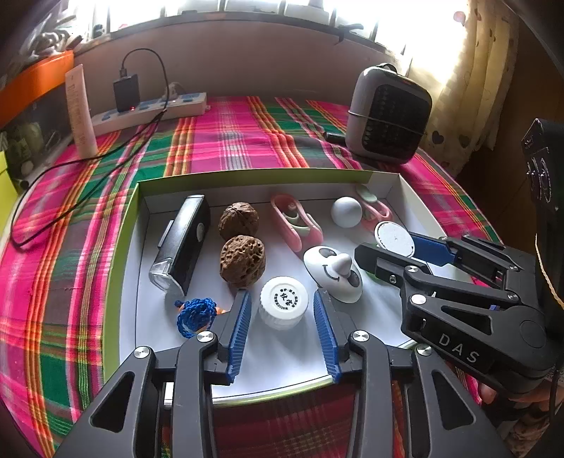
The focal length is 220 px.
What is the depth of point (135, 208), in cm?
12.9
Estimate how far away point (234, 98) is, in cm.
38.6
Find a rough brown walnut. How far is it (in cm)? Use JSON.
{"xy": [243, 256], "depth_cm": 11.8}
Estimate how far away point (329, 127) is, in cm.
34.0
